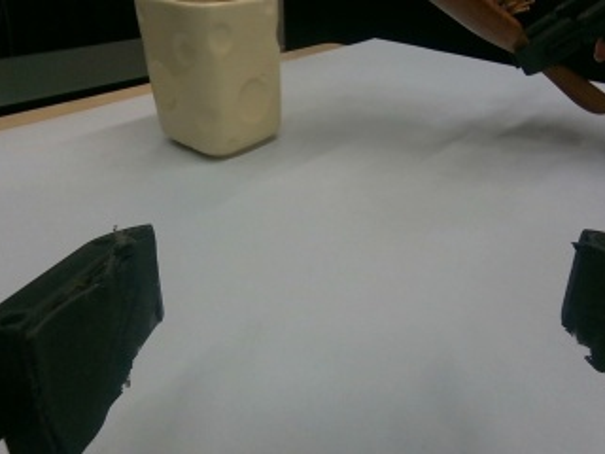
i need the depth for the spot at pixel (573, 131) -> 0.39 m
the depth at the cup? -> 0.28 m
